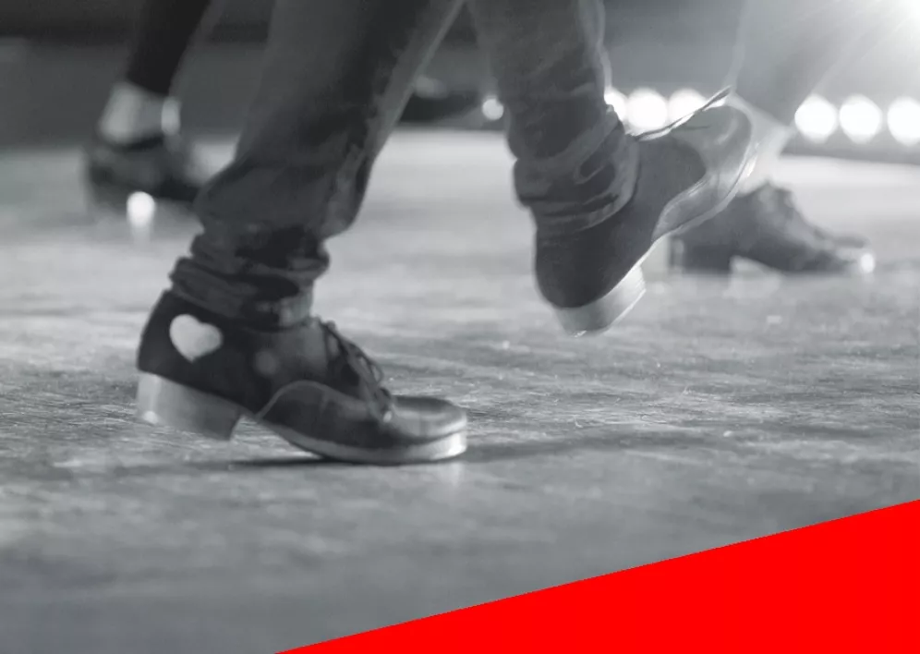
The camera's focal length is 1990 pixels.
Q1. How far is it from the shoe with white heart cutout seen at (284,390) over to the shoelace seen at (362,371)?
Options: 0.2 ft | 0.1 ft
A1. 0.2 ft

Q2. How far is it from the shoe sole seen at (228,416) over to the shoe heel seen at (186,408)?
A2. 0.1 ft

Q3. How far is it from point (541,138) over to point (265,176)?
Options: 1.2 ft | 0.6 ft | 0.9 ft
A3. 0.9 ft

